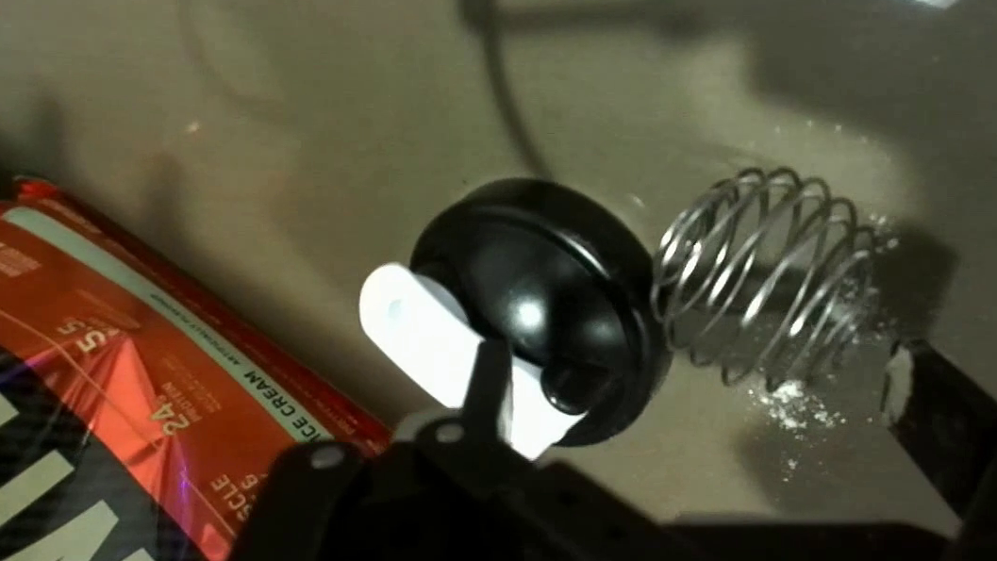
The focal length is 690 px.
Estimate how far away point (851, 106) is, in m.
0.170
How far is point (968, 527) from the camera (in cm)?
8.6
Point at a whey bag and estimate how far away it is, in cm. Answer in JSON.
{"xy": [140, 405], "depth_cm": 27.5}
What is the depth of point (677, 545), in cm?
8.1
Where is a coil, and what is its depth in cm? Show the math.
Location: (764, 292)
Edge pixels: (679, 214), (853, 342)
Apparent span = √((853 − 679)² + (342 − 214)²) = 216 px
Physical span ≈ 6.3 cm
Depth = focal length × physical span / apparent span = 690 × 6.3 / 216 = 20.1 cm
